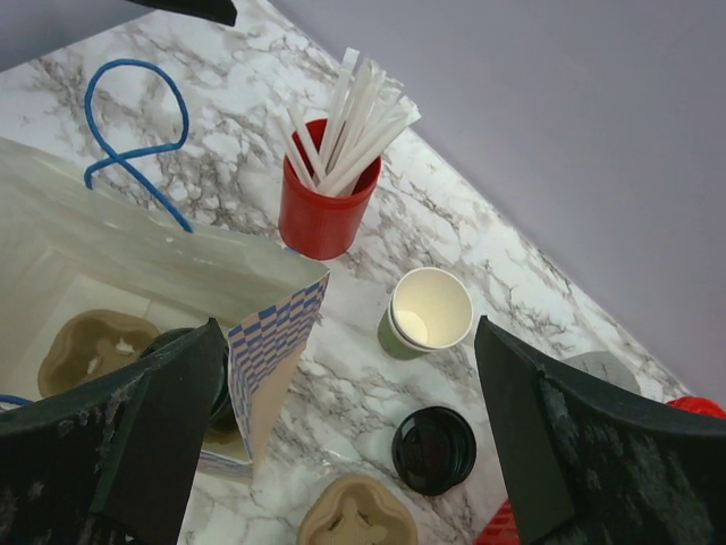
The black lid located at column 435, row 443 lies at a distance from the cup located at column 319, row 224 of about 28.7 centimetres.
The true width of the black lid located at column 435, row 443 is 10.1 centimetres.
